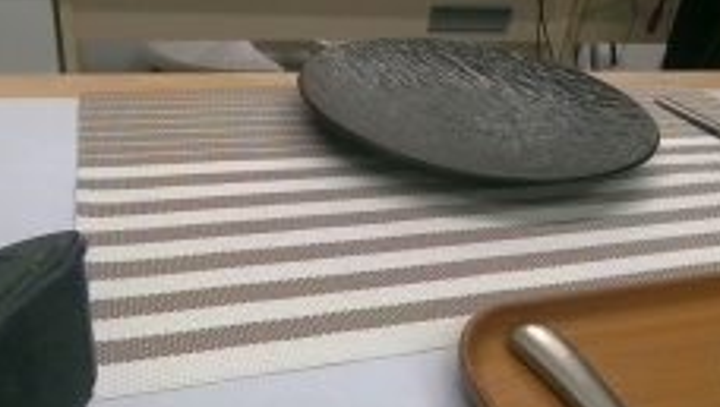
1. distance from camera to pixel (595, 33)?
Close to 174.8 centimeters.
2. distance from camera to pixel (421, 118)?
Close to 40.2 centimeters.
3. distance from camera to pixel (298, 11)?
Close to 148.2 centimeters.
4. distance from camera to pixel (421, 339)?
Close to 24.4 centimeters.
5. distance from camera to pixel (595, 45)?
Close to 177.1 centimeters.
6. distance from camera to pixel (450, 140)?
Close to 38.1 centimeters.
